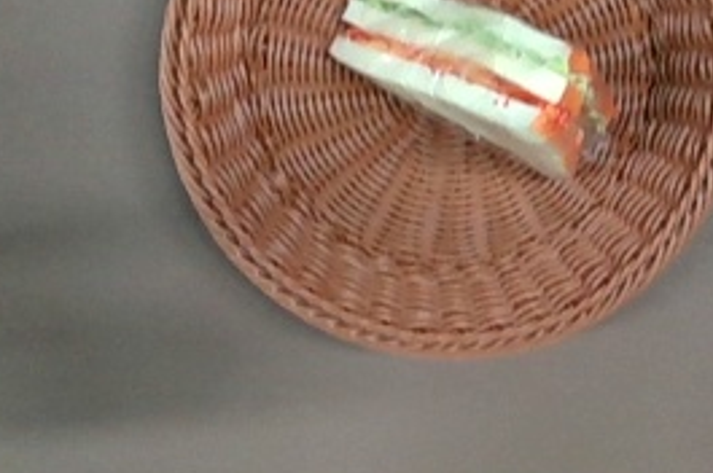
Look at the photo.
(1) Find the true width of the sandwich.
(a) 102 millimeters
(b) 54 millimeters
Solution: b
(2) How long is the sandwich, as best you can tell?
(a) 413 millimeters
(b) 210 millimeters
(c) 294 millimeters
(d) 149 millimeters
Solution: d
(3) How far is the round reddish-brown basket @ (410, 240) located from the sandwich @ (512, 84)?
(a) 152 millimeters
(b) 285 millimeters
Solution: a
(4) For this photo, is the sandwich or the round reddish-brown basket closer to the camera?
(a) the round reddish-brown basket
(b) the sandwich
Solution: b
